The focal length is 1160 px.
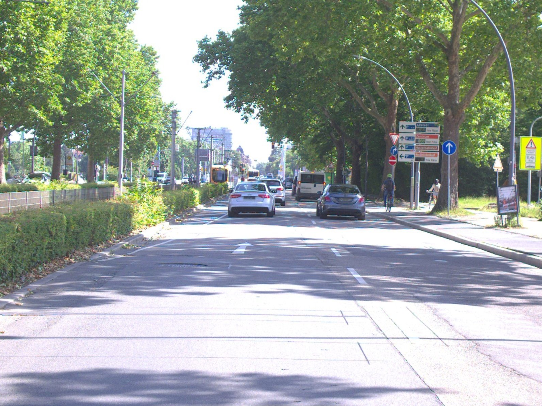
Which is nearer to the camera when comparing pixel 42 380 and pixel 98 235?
pixel 42 380

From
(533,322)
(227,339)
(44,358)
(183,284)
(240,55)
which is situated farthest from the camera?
(240,55)

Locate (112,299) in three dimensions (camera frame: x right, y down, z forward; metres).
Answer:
(-1.84, 1.12, 13.48)

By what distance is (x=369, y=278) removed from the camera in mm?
16878

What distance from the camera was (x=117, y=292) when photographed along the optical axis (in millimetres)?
14200

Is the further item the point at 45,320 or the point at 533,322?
the point at 533,322

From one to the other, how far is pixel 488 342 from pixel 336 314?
208 cm

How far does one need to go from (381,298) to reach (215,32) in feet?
208

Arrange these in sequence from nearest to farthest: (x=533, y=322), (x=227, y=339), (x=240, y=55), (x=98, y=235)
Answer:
(x=227, y=339) → (x=533, y=322) → (x=98, y=235) → (x=240, y=55)

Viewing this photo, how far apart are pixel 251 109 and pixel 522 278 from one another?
2371 inches

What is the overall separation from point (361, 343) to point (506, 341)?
1.49m

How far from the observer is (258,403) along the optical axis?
7638 mm

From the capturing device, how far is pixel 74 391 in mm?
7978

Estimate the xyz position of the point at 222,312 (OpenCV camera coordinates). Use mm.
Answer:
(-517, 1170, 12477)

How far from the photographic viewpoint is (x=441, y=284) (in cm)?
1697

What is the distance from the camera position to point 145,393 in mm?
7847

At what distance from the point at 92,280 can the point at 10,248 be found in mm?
1812

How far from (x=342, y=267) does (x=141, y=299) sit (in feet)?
19.0

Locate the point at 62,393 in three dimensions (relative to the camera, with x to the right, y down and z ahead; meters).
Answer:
(-1.42, 1.29, 7.91)

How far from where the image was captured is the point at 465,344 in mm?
10614

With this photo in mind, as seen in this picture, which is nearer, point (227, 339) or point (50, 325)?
point (227, 339)

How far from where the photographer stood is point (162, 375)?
861 centimetres

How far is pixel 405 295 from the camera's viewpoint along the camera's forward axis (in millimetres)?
14893
